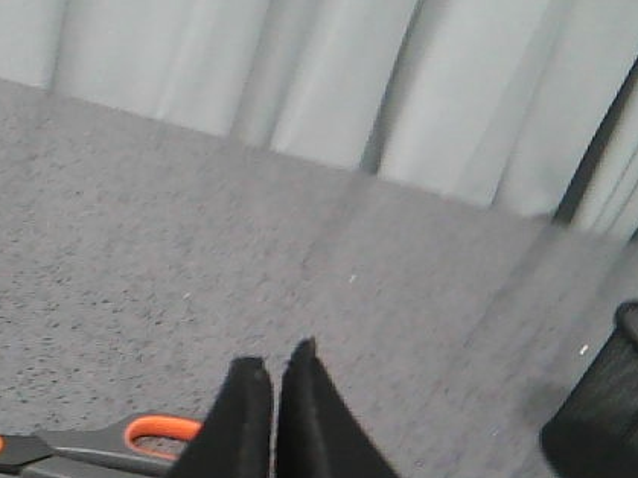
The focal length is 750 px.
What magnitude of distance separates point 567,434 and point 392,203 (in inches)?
11.52

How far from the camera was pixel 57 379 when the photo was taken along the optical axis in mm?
355

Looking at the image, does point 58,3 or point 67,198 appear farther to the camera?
point 58,3

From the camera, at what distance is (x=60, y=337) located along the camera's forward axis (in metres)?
0.377

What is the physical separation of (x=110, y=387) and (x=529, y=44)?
1.573ft

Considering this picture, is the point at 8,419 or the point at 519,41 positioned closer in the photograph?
the point at 8,419

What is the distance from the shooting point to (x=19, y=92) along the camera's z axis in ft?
1.903

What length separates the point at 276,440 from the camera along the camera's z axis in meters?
0.108

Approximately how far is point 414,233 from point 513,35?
0.194 metres

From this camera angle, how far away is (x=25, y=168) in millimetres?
493

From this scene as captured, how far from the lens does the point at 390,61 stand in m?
0.670

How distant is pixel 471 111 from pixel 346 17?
0.520ft

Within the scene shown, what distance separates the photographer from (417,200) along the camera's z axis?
710 millimetres

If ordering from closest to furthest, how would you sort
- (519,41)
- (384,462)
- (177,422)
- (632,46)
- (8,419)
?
1. (384,462)
2. (8,419)
3. (177,422)
4. (519,41)
5. (632,46)

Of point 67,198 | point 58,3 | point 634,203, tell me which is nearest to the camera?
point 67,198

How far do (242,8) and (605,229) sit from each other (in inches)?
18.35

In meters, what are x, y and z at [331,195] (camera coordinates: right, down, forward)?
(0.010, -0.037, 0.645)

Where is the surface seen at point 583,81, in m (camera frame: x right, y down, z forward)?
(0.257, -0.154, 0.740)

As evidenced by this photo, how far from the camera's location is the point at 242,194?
1.919 feet

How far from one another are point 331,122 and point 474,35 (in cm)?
14.5

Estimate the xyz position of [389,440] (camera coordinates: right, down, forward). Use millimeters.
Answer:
(37, 107, 412)

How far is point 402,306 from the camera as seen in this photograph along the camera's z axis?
1.757 feet

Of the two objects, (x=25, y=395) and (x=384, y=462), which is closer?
(x=384, y=462)
